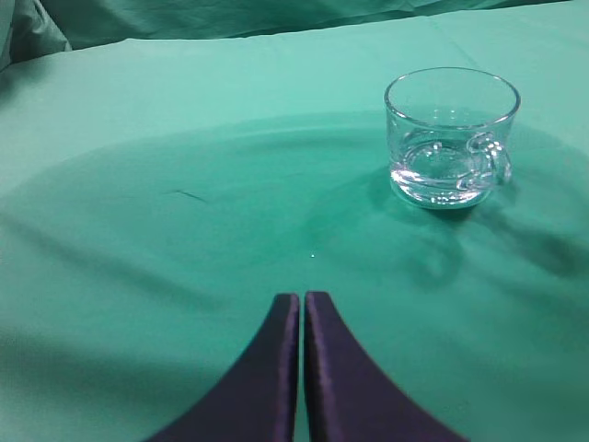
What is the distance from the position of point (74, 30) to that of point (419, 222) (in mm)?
611

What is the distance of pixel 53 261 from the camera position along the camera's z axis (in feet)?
1.092

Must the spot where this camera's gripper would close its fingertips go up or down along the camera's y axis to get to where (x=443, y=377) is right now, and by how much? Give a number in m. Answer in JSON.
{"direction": "down", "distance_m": 0.055}

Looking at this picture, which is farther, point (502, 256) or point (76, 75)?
point (76, 75)

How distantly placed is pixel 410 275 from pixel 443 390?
0.079 m

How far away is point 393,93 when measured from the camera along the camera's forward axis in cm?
34.5

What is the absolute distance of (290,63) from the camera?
1.865 ft

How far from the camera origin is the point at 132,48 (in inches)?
25.25

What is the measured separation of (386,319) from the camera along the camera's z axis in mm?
271

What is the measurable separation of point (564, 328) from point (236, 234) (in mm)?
218

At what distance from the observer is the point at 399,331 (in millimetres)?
264

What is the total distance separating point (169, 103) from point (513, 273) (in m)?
0.391

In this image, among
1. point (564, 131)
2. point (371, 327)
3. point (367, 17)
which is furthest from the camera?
point (367, 17)

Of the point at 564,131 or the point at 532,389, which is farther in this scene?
the point at 564,131

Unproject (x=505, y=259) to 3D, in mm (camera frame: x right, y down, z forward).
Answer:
(138, 35, 298)

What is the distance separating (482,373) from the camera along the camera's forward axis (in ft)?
0.787

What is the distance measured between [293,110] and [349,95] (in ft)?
0.214

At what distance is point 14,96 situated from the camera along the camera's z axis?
548 mm

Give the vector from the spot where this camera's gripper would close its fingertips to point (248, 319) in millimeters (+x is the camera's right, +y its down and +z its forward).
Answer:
(-31, 35, 160)

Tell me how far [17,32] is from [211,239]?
0.463 meters

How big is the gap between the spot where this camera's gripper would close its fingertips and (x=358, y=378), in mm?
43

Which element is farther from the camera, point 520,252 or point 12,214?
point 12,214

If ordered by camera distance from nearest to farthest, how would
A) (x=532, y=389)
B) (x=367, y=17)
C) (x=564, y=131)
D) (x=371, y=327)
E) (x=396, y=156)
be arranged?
(x=532, y=389), (x=371, y=327), (x=396, y=156), (x=564, y=131), (x=367, y=17)

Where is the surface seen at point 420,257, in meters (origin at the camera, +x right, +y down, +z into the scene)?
(0.085, 0.035, 0.306)

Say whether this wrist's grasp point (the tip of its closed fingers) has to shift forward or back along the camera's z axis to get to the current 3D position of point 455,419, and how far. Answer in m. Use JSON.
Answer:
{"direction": "forward", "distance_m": 0.102}

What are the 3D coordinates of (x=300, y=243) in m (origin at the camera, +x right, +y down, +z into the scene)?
(0.004, 0.027, 0.328)

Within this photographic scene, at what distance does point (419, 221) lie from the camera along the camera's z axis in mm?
334
